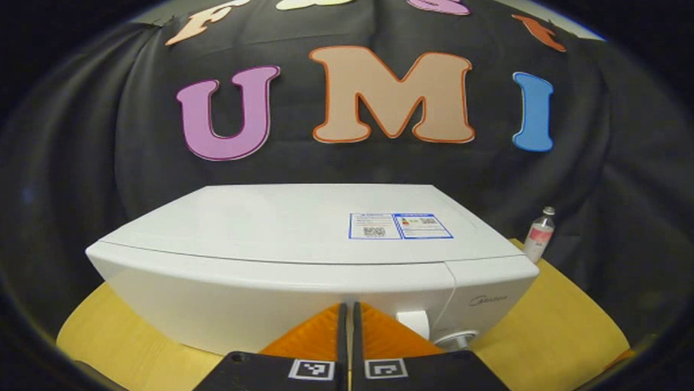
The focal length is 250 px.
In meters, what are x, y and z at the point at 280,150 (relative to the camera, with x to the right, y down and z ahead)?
(-0.150, -0.117, 0.533)

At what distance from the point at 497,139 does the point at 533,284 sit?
38.2 cm

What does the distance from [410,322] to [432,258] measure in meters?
0.053

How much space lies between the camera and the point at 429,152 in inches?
20.38

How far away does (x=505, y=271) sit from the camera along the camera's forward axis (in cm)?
13.5

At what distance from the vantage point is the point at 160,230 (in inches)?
7.47

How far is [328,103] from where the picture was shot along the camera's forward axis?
19.70 inches

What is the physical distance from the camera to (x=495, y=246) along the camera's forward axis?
0.560 feet

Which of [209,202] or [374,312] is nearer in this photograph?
[374,312]

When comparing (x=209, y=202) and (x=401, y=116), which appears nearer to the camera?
(x=209, y=202)

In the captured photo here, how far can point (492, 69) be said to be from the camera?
0.418 m

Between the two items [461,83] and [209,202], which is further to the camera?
[461,83]

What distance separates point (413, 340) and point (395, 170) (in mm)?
478

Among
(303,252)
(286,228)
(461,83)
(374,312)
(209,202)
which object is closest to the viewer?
(374,312)

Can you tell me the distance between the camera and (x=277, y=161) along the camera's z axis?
54.0 cm

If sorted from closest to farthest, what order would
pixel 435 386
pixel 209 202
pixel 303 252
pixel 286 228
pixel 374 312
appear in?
pixel 435 386 → pixel 374 312 → pixel 303 252 → pixel 286 228 → pixel 209 202

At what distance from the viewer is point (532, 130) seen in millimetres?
442

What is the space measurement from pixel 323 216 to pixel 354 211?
0.035m

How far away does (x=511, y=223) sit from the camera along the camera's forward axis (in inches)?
20.79

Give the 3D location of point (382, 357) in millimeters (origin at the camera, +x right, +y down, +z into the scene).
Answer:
(15, 77, 79)

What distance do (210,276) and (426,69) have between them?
57.2 centimetres

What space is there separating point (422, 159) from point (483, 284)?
432mm

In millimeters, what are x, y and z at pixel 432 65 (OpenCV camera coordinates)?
(191, -338, 454)
